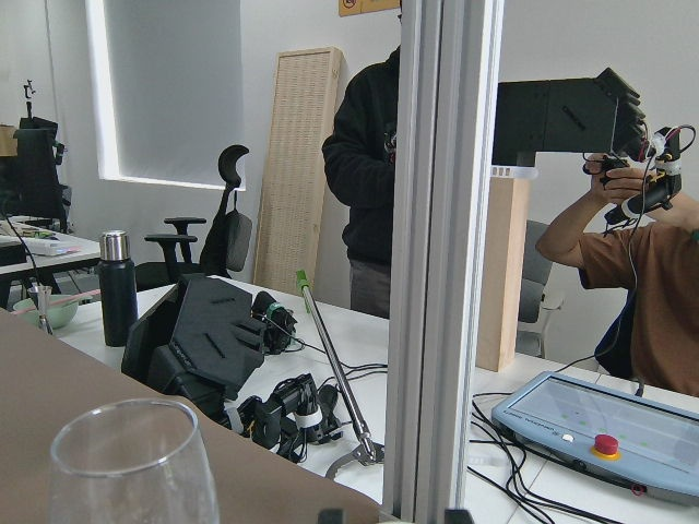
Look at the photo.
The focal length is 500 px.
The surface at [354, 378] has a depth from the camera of 38 in.
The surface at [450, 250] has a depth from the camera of 14 in.
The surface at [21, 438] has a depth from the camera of 23 in.
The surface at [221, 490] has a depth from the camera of 19 in.
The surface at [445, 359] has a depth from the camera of 15 in.
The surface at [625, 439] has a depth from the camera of 29 in.
